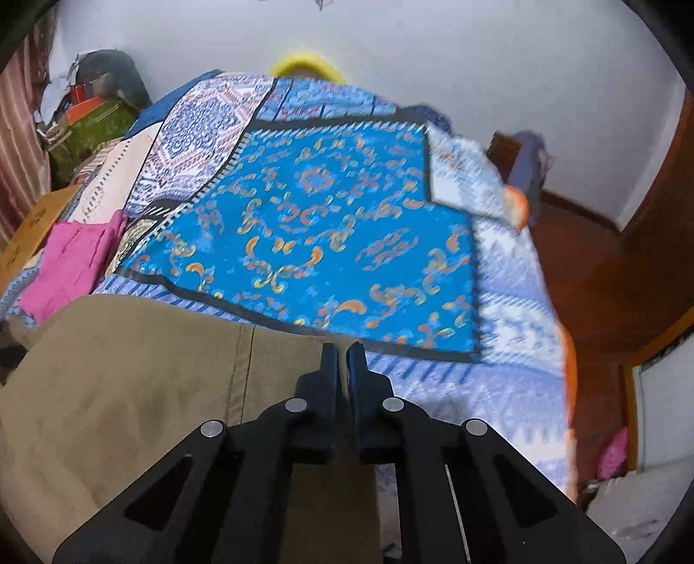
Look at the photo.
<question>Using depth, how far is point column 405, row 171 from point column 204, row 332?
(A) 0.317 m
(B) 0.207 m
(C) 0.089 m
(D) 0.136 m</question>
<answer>B</answer>
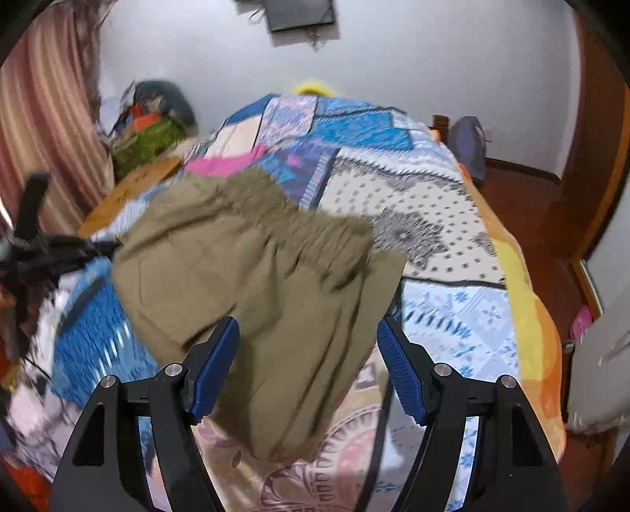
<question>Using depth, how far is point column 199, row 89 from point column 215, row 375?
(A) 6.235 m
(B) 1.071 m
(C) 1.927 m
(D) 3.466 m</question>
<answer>C</answer>
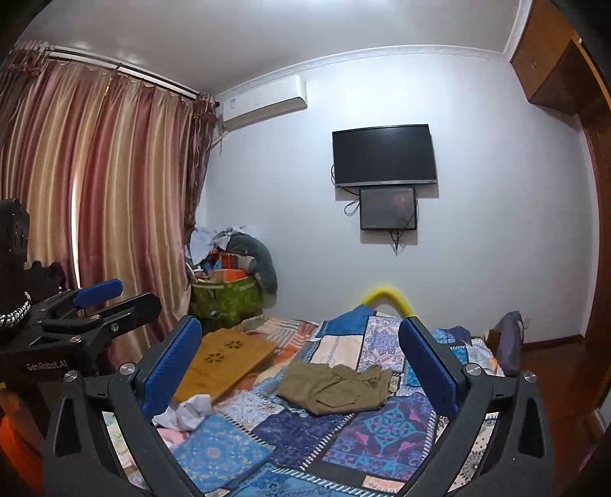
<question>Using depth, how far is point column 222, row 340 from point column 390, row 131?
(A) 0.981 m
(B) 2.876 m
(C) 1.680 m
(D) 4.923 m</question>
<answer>C</answer>
